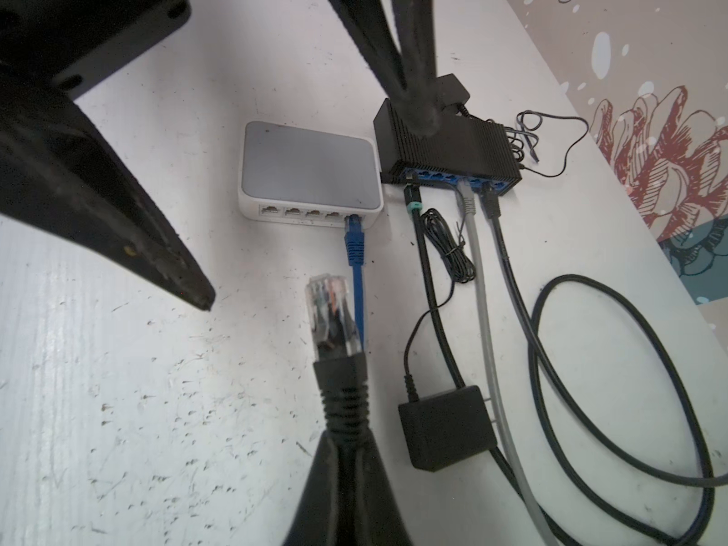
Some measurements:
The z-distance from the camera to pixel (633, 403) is 291 mm.
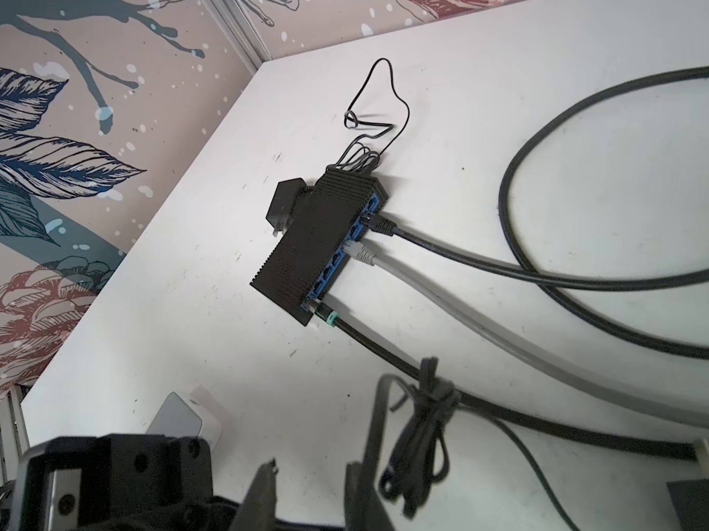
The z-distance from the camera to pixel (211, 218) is 488 mm.
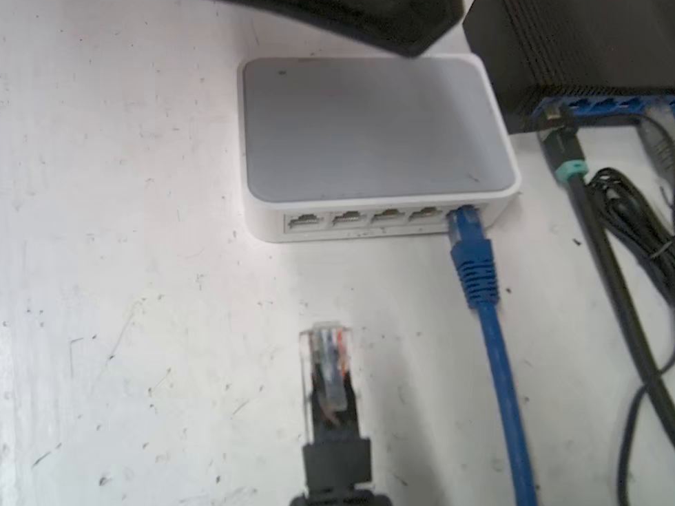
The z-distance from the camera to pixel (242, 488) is 139 mm.
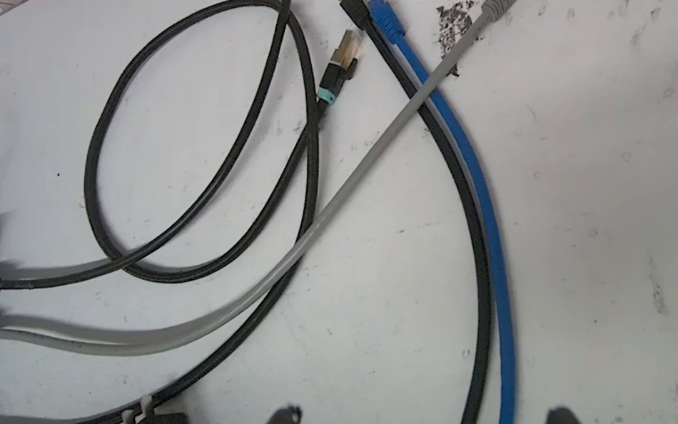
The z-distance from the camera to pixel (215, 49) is 363 mm.
